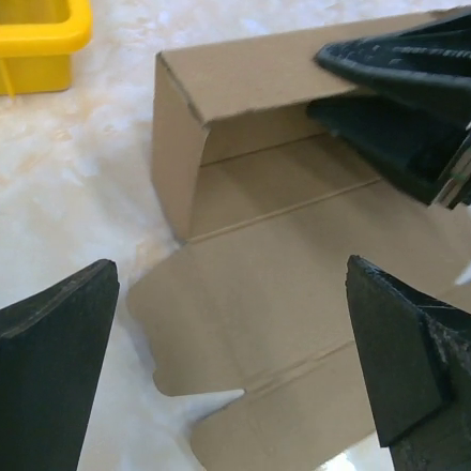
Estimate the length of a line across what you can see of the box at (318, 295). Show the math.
Actual size ≈ 22.7 cm
Opposite edges: (256, 38), (354, 442)
Apparent size = √((354 - 256)² + (442 - 38)²) = 416 px
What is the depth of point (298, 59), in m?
0.208
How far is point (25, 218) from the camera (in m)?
0.236
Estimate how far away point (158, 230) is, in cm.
25.4
